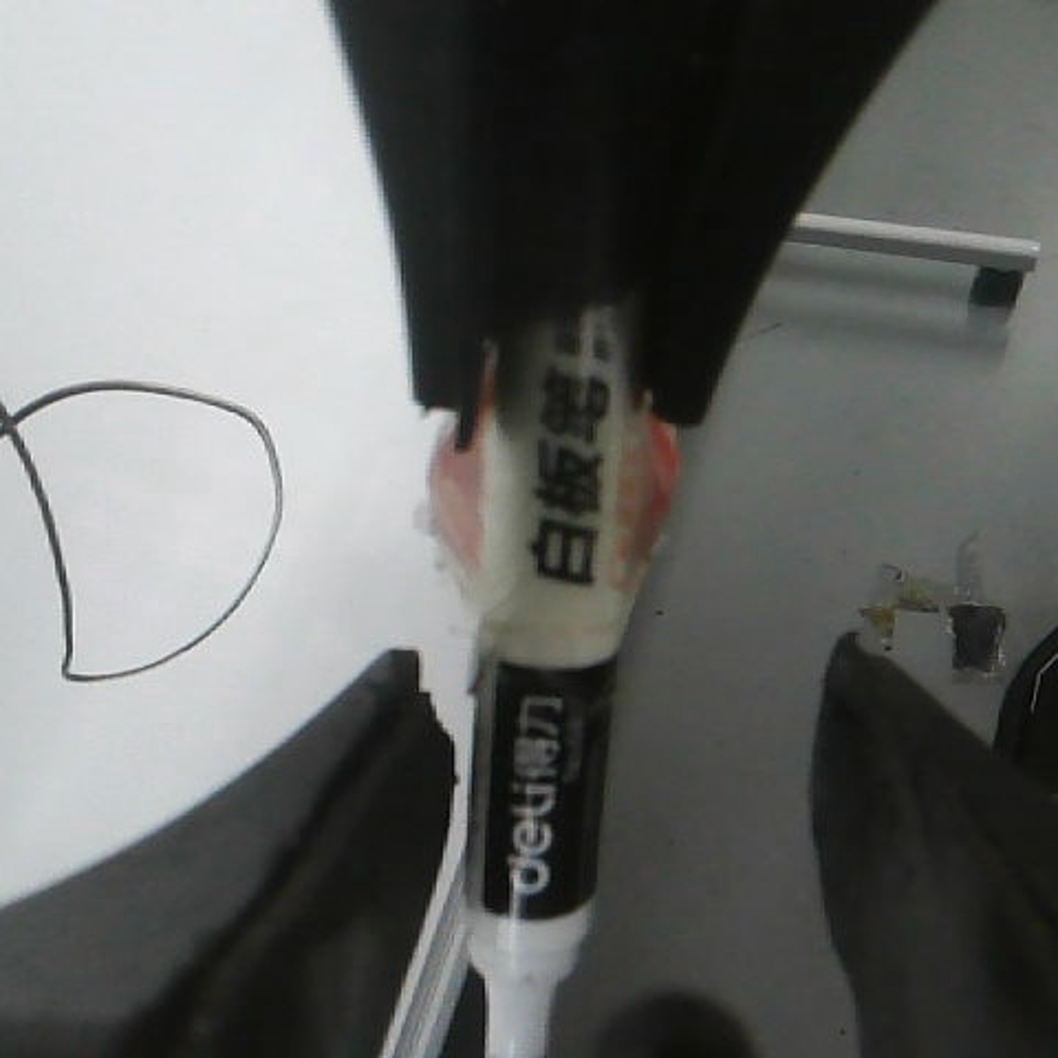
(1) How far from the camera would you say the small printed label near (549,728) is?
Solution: 3.9 inches.
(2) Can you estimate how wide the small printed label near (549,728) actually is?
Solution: Approximately 0.4 inches.
